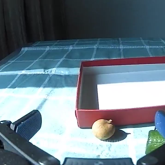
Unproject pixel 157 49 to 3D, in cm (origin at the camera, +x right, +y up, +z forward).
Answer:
(26.0, 11.3, 55.0)

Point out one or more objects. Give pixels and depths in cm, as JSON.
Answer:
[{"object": "red box", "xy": [126, 116], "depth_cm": 23.4}, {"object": "table", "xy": [48, 89], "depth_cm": 36.6}, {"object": "small tan fruit", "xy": [103, 129], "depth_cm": 22.0}]

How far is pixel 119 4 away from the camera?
1.18 metres

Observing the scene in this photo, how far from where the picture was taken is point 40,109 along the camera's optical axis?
30.1cm

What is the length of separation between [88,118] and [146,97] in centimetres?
13.0

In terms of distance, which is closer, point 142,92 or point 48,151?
point 48,151

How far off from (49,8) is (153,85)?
1116 millimetres

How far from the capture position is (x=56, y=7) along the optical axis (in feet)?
4.27

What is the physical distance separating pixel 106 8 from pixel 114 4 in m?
0.07

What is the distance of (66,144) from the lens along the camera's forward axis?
22.3 cm

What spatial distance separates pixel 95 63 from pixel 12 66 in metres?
0.28

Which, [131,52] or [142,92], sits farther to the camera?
[131,52]

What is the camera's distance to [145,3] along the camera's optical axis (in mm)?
1095

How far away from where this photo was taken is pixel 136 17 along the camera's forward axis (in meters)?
1.17

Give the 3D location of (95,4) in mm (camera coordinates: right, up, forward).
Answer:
(93, 608, 1250)

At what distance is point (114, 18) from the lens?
124.4cm

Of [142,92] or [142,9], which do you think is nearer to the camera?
[142,92]

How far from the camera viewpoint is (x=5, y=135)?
0.273 feet
